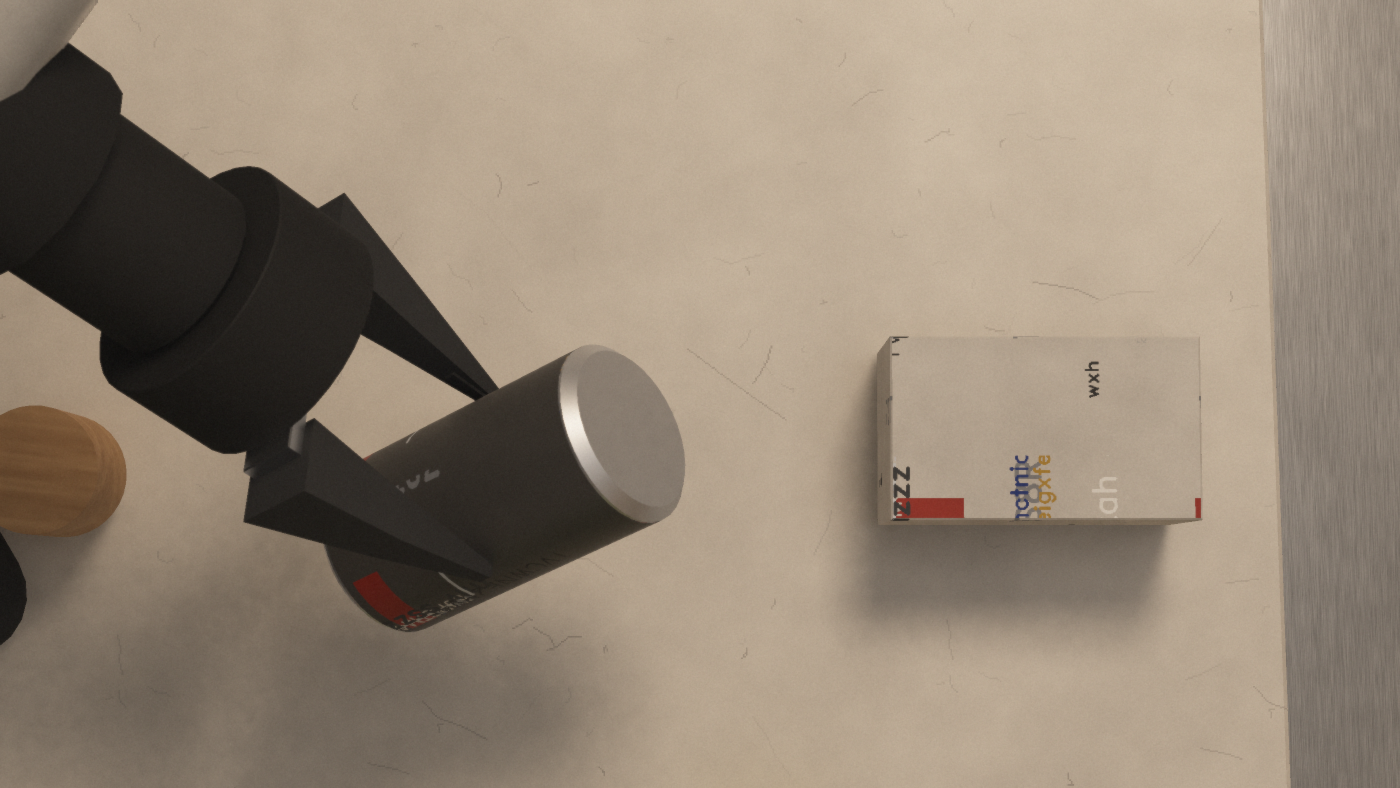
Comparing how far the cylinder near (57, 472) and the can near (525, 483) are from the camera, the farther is the cylinder.
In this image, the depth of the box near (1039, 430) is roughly 966 millimetres.
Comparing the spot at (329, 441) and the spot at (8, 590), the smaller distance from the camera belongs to the spot at (329, 441).
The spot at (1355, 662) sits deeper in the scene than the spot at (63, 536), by 765 millimetres.
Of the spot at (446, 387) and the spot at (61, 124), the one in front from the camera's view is the spot at (61, 124).
